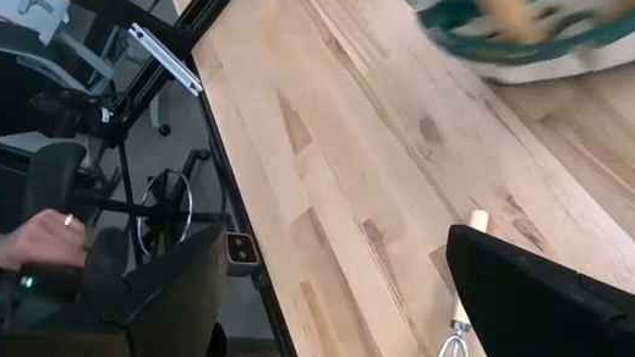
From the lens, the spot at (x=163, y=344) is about 0.068 m away.
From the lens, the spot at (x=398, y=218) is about 0.396 m away.
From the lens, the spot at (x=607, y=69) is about 0.314 m away.
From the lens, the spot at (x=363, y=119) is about 0.447 m away.
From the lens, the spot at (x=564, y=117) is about 0.326 m away.
